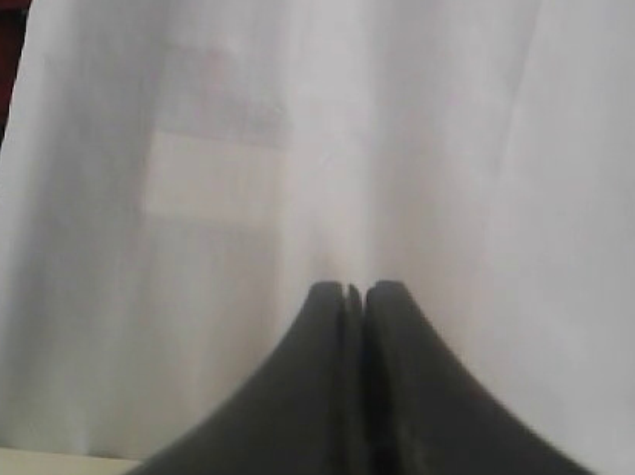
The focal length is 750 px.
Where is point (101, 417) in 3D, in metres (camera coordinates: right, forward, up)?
(-0.183, 0.682, -0.152)

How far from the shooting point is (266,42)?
24.74 inches

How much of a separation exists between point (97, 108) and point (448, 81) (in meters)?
0.30

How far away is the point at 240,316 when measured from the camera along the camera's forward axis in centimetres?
66.8

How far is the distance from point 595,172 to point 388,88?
8.34 inches

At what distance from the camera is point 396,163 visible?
0.65m

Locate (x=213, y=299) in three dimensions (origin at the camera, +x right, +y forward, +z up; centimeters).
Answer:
(-8.8, 66.5, -5.3)

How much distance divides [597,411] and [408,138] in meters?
0.32

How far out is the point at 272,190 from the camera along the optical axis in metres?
0.65

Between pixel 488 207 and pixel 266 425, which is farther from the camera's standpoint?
pixel 488 207

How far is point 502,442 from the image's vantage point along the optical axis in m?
0.07

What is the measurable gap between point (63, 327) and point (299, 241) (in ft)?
0.69

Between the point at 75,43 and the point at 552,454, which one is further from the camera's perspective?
the point at 75,43

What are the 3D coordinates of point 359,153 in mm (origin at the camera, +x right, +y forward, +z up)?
(36, 648, 72)

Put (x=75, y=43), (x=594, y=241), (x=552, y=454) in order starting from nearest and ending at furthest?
(x=552, y=454)
(x=75, y=43)
(x=594, y=241)

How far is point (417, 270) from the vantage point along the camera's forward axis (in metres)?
0.67

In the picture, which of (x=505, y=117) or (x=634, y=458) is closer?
(x=505, y=117)

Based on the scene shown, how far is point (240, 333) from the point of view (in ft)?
2.20

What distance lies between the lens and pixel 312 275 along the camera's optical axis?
66.3 cm

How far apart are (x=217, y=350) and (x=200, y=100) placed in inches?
8.49

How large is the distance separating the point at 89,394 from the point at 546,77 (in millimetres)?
484

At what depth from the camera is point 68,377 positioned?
67.3 cm

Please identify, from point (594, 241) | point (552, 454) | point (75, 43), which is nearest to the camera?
point (552, 454)
